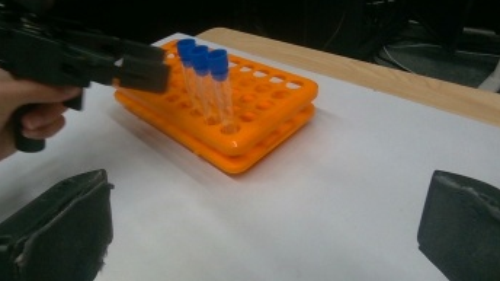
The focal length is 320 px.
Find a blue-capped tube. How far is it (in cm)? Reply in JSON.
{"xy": [218, 54], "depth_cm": 23.6}
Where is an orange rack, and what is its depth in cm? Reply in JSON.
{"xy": [273, 95], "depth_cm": 31.1}
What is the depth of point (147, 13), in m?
1.203
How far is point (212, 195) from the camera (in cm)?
28.6
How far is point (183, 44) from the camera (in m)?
0.256
